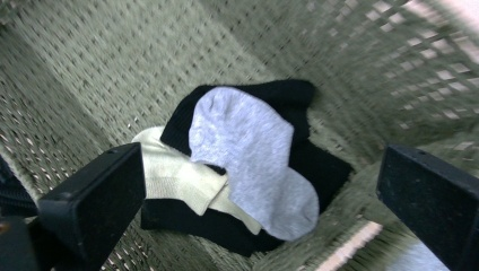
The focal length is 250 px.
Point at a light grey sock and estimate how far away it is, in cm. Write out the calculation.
Location: (240, 132)
Edge pixels: (199, 101), (316, 218)
Apparent size = √((316 − 199)² + (218 − 101)²) = 165 px
Physical size ≈ 13.3 cm
Depth = focal length × physical size / apparent size = 250 × 13.3 / 165 = 20.2 cm
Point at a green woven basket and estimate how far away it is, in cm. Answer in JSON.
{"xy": [105, 60], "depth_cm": 26.1}
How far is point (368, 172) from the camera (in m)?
0.206
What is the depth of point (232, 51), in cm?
24.6
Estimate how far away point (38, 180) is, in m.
0.196
